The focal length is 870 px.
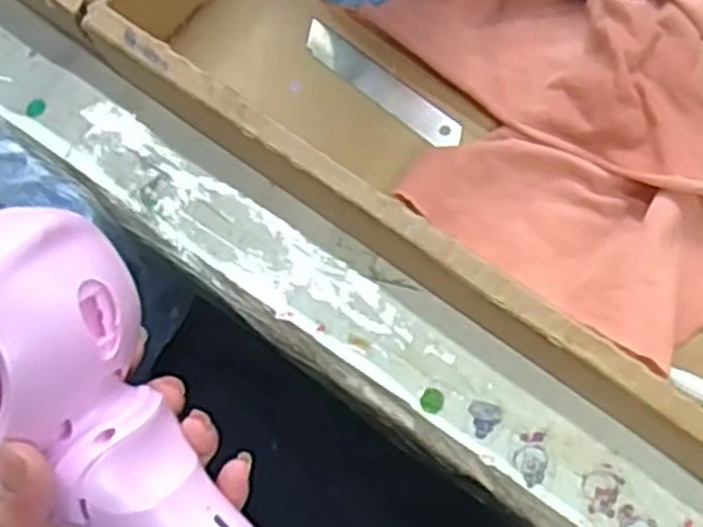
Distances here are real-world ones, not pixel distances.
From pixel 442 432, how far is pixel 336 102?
0.541 feet

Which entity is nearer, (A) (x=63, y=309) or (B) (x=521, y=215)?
(A) (x=63, y=309)

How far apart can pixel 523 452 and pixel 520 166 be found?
0.419 feet

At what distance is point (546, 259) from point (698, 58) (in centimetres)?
12.2

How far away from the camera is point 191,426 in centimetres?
32.8

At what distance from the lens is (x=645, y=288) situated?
0.349m

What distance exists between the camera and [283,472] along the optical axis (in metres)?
0.529

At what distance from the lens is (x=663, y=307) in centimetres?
34.3

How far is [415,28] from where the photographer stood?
1.393ft

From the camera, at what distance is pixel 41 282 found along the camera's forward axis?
28.4cm

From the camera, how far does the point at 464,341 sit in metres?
0.387

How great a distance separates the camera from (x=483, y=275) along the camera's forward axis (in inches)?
13.28

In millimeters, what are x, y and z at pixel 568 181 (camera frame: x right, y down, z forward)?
(100, -38, 391)

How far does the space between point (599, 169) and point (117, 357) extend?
0.223 meters

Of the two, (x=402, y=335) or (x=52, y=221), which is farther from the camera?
(x=402, y=335)

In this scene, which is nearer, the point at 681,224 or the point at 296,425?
the point at 681,224

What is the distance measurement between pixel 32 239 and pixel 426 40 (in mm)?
220

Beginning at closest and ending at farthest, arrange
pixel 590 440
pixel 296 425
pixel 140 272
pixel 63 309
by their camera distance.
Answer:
pixel 63 309 < pixel 590 440 < pixel 140 272 < pixel 296 425

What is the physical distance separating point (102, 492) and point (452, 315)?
16.4cm

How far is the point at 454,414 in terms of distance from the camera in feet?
1.237

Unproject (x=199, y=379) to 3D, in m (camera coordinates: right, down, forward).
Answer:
(-0.090, 0.069, 0.541)

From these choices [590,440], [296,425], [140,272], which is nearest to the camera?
[590,440]

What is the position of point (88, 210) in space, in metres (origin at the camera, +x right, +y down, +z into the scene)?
(-0.115, -0.024, 0.401)
